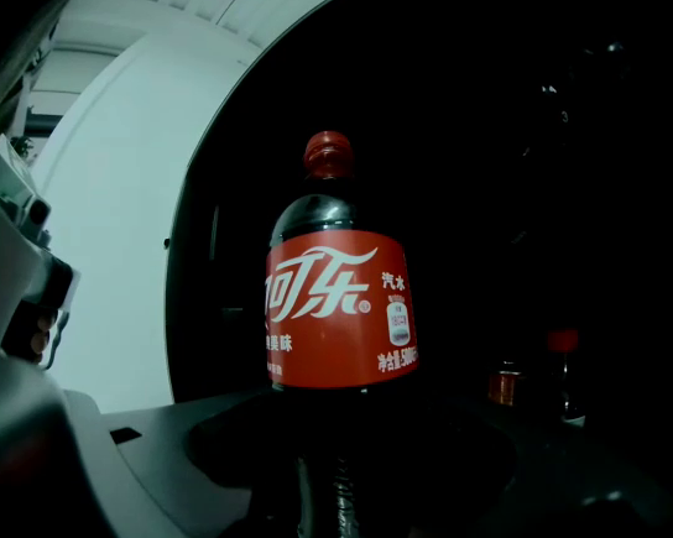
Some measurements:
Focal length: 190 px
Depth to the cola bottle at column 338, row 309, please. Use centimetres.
8.1 centimetres

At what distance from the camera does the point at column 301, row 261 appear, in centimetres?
8.9 centimetres

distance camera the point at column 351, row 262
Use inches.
3.5 inches

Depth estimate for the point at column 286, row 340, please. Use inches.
3.3 inches

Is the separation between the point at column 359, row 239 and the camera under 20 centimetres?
Yes

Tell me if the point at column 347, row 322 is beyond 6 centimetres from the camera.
Yes

